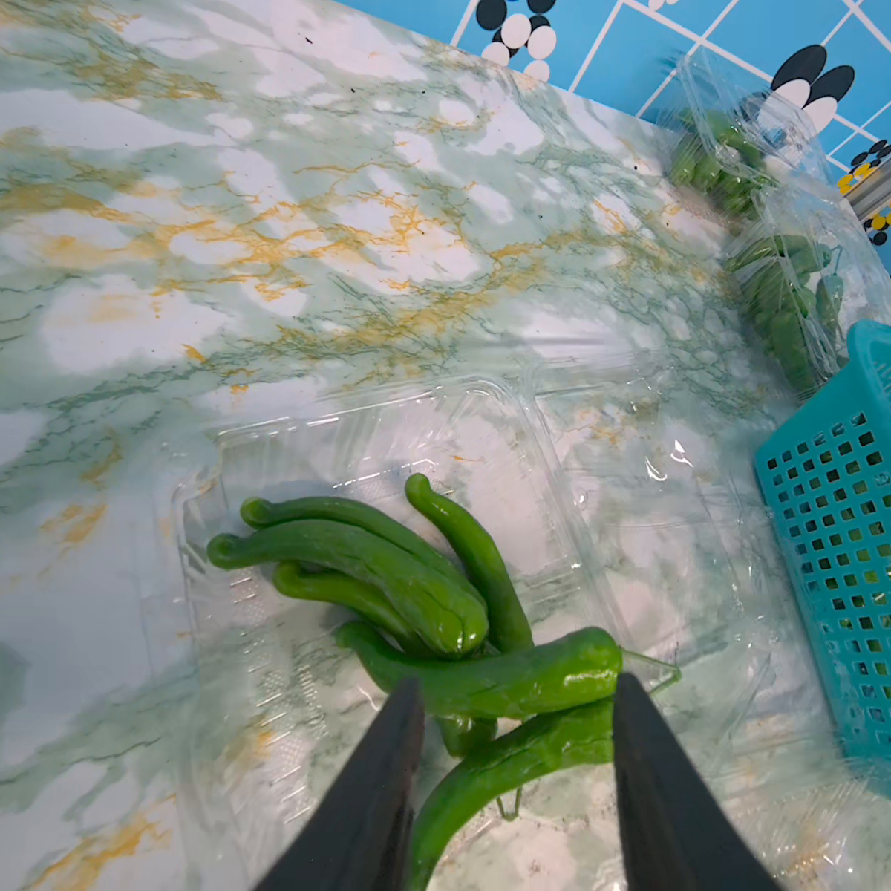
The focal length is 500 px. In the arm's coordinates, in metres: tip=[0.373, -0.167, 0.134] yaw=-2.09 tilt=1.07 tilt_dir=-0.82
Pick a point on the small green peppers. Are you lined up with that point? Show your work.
Small green peppers: at (387, 572)
Going straight down, the gripper lands at: (356, 714)
Gap right in the image: about -0.003 m
Gap up in the image: about 0.042 m
Image right, in the arm's axes = (cos(yaw), sin(yaw)) = (cos(-2.09), sin(-2.09)) = (-0.496, -0.868)
Image up, in the arm's axes = (-sin(yaw), cos(yaw)) = (0.868, -0.496)
Move = gap right * image right + gap up * image up = -0.003 * (-0.496, -0.868) + 0.042 * (0.868, -0.496) = (0.038, -0.018) m
Target = tip + move = (0.373, -0.167) + (0.038, -0.018) = (0.411, -0.185) m
Distance to move = sqrt(0.038^2 + (-0.018)^2) = 0.042 m
Lined up (within 0.02 m)? 0.042 >= 0.02, so no
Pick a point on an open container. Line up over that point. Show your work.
Open container: at (543, 432)
Going straight down, the gripper lands at: (356, 714)
Gap right in the image: about 0.084 m
Gap up in the image: about 0.132 m
Image right, in the arm's axes = (cos(yaw), sin(yaw)) = (cos(-2.09), sin(-2.09)) = (-0.496, -0.868)
Image up, in the arm's axes = (-sin(yaw), cos(yaw)) = (0.868, -0.496)
Move = gap right * image right + gap up * image up = 0.084 * (-0.496, -0.868) + 0.132 * (0.868, -0.496) = (0.073, -0.138) m
Target = tip + move = (0.373, -0.167) + (0.073, -0.138) = (0.446, -0.305) m
Distance to move = sqrt(0.073^2 + (-0.138)^2) = 0.156 m
Lined up already (within 0.02 m)? 0.156 >= 0.02, so no
